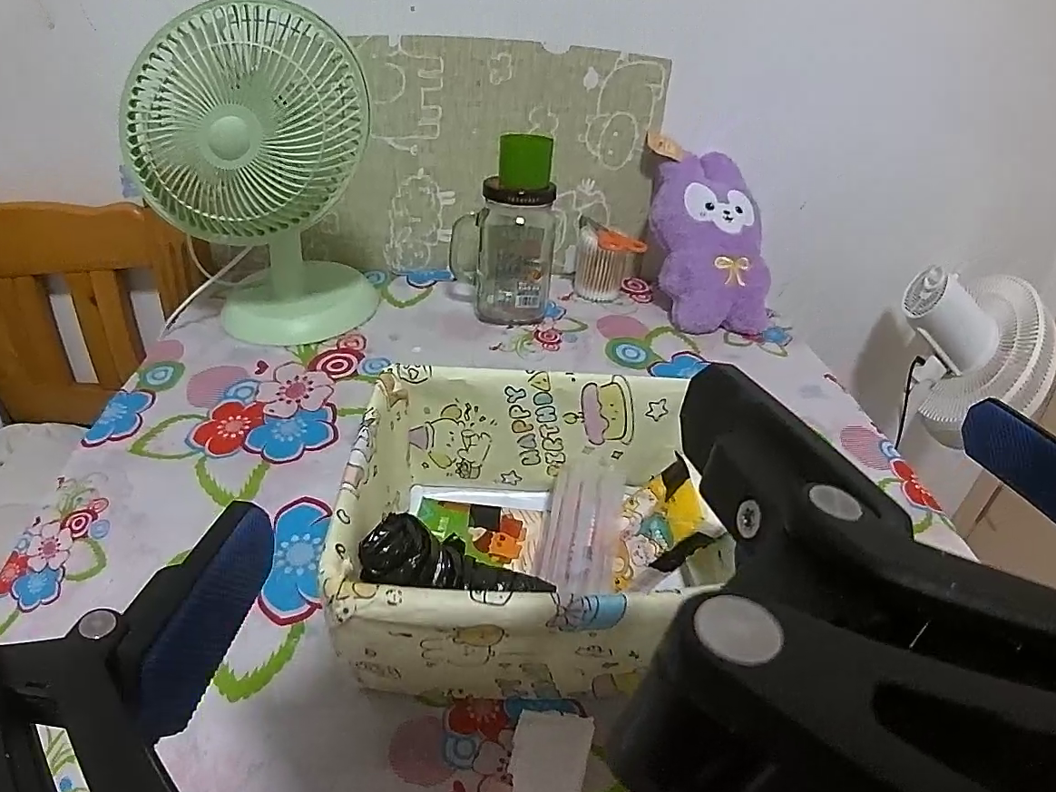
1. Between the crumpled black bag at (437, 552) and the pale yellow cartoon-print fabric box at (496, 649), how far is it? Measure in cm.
5.0 cm
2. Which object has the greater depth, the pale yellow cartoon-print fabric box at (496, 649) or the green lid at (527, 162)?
The green lid
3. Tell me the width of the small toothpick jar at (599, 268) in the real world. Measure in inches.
2.6 in
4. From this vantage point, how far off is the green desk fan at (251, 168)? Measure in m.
0.382 m
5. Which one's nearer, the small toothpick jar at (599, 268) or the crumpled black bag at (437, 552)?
The crumpled black bag
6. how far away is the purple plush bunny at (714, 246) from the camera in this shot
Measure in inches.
22.1 in
